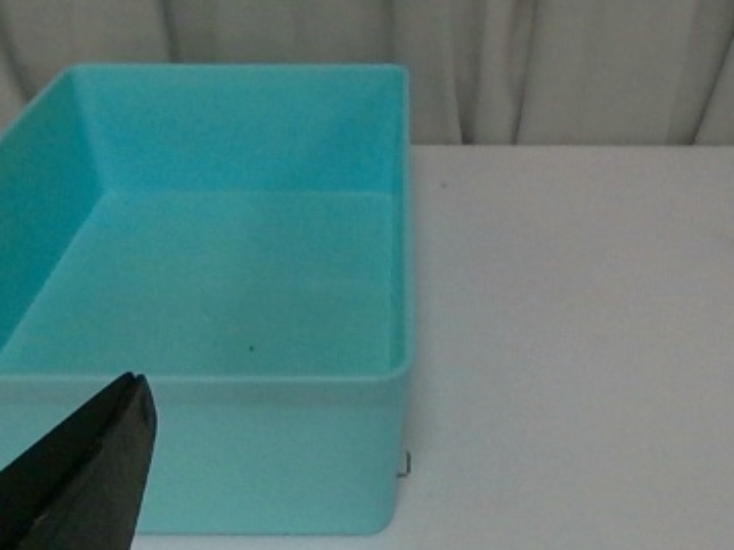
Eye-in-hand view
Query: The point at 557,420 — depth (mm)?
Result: 449
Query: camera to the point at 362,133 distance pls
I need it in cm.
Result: 58.2
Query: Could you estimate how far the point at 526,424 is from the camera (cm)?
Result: 44.6
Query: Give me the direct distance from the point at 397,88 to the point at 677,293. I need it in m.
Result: 0.235
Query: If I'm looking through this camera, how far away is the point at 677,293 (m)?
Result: 0.540
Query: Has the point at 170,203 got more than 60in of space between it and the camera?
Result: no
